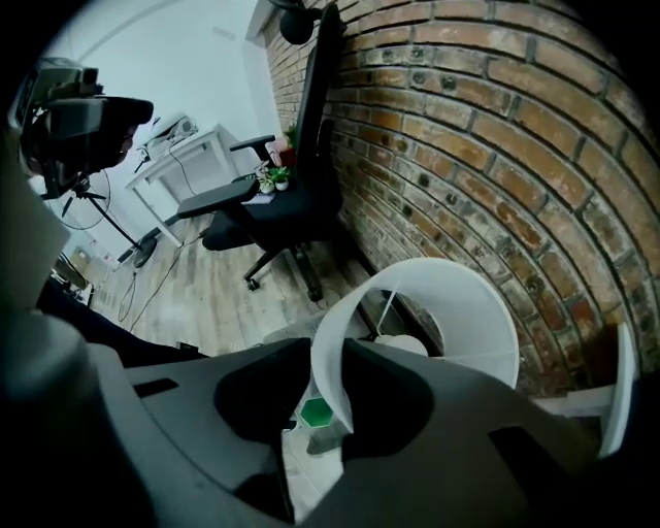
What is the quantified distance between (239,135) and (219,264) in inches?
47.82

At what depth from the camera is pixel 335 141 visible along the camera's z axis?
0.601 metres

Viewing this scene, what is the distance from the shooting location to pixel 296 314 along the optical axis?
820 mm

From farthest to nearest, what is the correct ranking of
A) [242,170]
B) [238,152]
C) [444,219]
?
[242,170] → [238,152] → [444,219]

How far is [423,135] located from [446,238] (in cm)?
26.9

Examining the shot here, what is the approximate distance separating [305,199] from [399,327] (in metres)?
0.740

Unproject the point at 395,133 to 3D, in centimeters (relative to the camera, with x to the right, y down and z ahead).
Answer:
(18.9, -35.4, 34.0)

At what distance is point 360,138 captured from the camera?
46.8 cm

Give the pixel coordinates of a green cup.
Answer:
(318,411)

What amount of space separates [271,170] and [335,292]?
681 millimetres

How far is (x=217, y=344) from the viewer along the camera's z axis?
734mm

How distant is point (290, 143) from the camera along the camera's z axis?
2.467 feet

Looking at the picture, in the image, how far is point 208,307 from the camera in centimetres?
85.7

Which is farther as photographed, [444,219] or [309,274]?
[309,274]

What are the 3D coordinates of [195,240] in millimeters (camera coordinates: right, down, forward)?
(-1241, -199, 1218)

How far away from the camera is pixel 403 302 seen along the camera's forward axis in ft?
2.231

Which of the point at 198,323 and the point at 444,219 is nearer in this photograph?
the point at 444,219

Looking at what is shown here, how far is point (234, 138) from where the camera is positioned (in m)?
1.127
